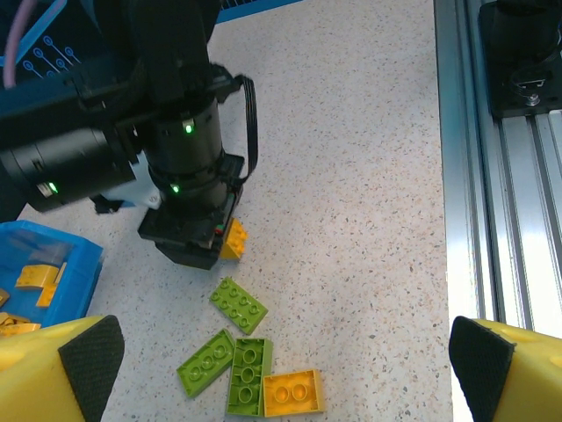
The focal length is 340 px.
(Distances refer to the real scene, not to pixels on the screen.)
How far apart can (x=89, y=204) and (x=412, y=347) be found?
0.522 m

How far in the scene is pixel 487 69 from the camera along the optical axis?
0.399 m

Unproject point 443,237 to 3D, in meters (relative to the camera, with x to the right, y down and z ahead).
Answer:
(0.156, 0.026, 0.326)

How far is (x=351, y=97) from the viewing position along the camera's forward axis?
0.466 meters

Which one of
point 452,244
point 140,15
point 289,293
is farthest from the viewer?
point 289,293

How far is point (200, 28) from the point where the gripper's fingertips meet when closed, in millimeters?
150

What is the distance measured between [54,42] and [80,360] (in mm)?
832

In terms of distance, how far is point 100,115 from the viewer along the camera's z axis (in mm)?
190

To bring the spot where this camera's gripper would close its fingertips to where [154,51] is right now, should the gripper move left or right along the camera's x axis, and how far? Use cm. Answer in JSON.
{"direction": "left", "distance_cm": 6.3}

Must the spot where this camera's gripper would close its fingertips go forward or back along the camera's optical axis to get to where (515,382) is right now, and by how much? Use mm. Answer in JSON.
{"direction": "back", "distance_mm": 25}

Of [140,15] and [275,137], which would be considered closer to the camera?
[140,15]

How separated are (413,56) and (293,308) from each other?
370 millimetres

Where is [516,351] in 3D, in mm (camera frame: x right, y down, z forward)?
(48, 29, 69)

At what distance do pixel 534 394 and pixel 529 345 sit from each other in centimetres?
1.1

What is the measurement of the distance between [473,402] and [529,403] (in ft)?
0.068

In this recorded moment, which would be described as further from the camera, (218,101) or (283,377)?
(283,377)

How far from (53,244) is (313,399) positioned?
368mm

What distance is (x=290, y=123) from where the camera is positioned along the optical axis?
483 millimetres

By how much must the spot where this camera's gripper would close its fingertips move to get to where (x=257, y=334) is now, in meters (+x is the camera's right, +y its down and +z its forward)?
(-0.025, 0.091, 0.251)

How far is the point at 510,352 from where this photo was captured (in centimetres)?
6.9

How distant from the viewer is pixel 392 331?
0.990 feet

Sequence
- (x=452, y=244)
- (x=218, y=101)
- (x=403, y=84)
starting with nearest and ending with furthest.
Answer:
(x=218, y=101), (x=452, y=244), (x=403, y=84)

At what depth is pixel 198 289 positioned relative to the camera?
0.397m

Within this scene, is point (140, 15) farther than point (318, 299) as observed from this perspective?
No

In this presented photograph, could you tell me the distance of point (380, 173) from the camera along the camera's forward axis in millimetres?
388

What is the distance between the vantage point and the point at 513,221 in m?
0.311

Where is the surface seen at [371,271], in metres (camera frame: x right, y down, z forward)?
(0.089, 0.060, 0.336)
